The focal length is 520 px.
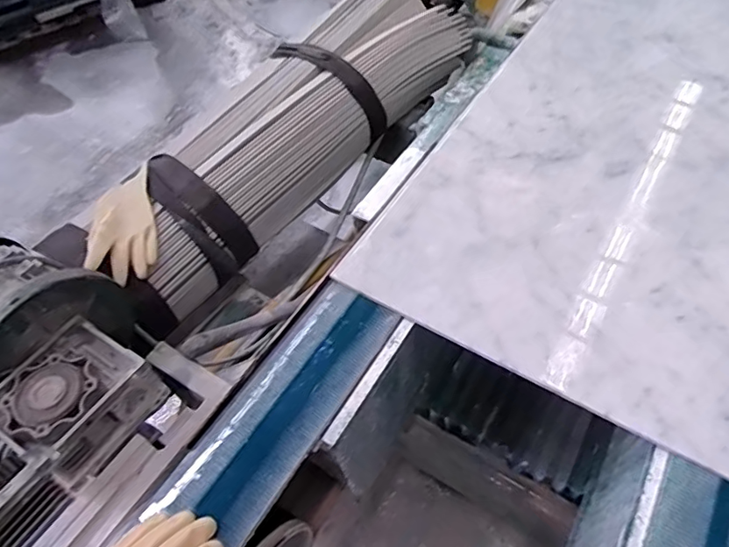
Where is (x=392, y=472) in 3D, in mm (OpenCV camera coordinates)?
(67, 472, 1225)

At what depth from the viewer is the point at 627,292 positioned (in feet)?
2.156

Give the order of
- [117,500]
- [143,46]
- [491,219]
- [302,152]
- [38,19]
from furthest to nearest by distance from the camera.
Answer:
[143,46] → [38,19] → [302,152] → [491,219] → [117,500]

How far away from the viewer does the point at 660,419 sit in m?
0.565

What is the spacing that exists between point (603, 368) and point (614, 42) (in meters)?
0.699

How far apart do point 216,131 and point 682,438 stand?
837mm

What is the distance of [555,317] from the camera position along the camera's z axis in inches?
25.65

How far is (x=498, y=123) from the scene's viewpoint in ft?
2.820

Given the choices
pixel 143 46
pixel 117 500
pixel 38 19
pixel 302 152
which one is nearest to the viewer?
pixel 117 500

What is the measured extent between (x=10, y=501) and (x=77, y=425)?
0.170 meters

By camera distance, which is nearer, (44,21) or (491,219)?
(491,219)

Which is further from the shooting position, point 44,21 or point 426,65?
point 44,21

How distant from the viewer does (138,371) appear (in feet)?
1.919

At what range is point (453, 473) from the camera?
1.106m

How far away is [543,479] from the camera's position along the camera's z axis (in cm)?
92.4

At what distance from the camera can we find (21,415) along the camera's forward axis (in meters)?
0.548

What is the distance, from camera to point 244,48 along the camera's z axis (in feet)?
6.368

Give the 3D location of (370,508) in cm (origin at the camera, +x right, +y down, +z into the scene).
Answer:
(1.5, 54.1, 119.3)

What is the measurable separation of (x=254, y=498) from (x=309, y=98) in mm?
678

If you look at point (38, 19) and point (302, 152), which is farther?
point (38, 19)

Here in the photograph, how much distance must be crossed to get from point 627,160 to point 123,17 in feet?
6.056

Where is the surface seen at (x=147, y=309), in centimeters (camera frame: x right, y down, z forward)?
(-32.5, 5.5, 80.8)

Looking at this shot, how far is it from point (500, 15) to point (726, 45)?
476 mm
